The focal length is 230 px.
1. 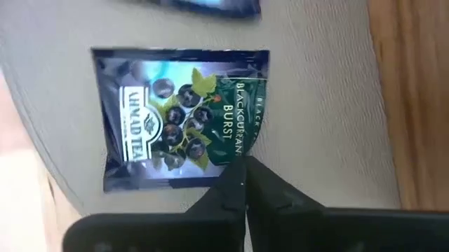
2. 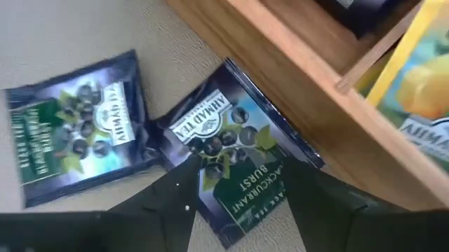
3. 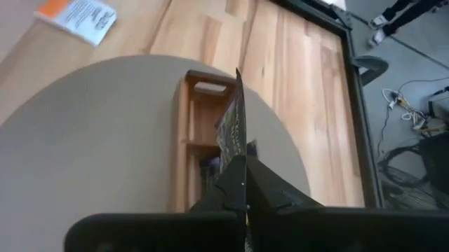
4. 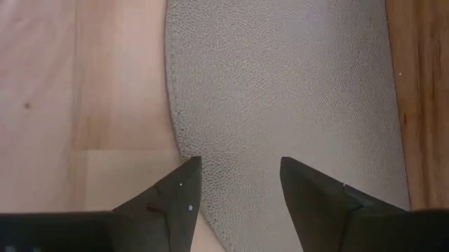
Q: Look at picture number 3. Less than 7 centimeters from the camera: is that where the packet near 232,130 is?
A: No.
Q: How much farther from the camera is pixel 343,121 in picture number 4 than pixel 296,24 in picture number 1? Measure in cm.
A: 4.5 centimeters.
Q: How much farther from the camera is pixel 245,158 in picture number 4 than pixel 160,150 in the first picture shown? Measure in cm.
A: 2.5 centimeters.
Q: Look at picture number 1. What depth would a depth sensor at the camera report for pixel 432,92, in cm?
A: 9.0 centimeters.
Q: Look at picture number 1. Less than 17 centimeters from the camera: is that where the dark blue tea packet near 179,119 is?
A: Yes.
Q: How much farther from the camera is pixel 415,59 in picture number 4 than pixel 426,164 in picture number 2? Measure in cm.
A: 8.9 centimeters.
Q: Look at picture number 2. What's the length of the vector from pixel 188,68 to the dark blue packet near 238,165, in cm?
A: 6.1 centimeters.
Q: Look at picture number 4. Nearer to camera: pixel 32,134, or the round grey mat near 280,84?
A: Pixel 32,134.
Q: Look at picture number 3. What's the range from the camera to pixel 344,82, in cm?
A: 48.0 centimeters.
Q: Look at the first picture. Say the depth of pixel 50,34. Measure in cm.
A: 10.1 centimeters.
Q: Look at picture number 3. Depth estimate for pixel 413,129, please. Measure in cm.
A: 203.0 centimeters.
